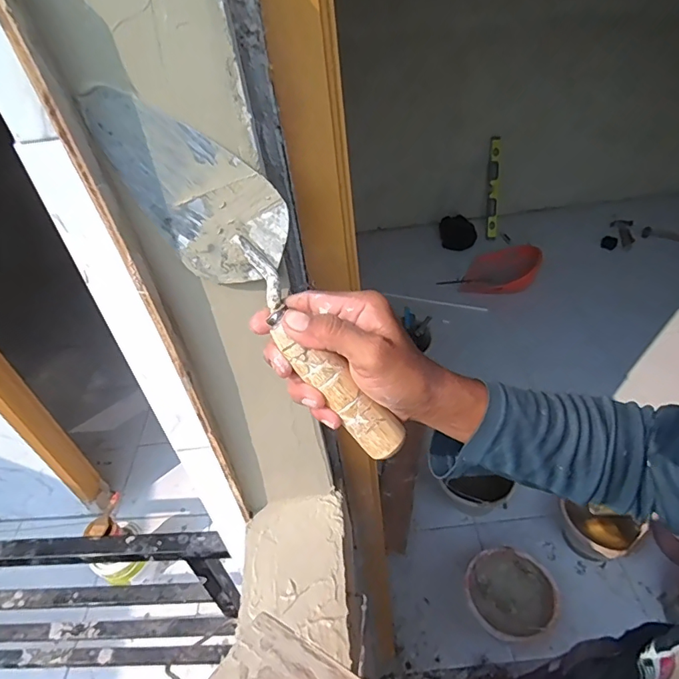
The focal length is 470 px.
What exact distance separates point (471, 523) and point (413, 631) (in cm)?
37.4

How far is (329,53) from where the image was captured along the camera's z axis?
1.097 feet

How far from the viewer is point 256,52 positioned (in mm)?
328

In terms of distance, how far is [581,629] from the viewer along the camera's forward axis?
1.270m

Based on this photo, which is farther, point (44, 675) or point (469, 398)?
point (44, 675)

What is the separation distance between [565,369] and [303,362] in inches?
85.59

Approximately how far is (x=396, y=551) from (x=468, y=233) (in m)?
1.942

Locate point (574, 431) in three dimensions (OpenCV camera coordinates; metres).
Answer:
(0.189, 0.074, 0.381)

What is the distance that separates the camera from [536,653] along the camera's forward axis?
124.5 centimetres

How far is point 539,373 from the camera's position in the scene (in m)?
2.215

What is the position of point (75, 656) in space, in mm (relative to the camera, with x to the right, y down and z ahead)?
(-728, 876, 1310)

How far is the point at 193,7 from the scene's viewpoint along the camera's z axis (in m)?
0.264

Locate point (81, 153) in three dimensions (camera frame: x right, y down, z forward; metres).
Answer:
(-0.156, -0.112, 0.287)

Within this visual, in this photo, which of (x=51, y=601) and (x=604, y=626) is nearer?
(x=51, y=601)

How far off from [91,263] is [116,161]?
159 mm

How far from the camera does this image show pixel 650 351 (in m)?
1.929

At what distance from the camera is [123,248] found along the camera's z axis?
32.6cm

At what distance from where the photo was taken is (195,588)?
1.035m

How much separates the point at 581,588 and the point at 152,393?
4.535 ft

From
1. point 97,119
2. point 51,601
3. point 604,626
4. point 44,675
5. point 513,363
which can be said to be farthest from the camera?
point 513,363

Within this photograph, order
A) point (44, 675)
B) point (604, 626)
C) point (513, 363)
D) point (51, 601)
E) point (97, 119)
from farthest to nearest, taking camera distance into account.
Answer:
point (513, 363) → point (44, 675) → point (604, 626) → point (51, 601) → point (97, 119)

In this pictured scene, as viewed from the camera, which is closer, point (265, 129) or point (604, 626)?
point (265, 129)

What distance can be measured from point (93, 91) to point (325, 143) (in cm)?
16.2
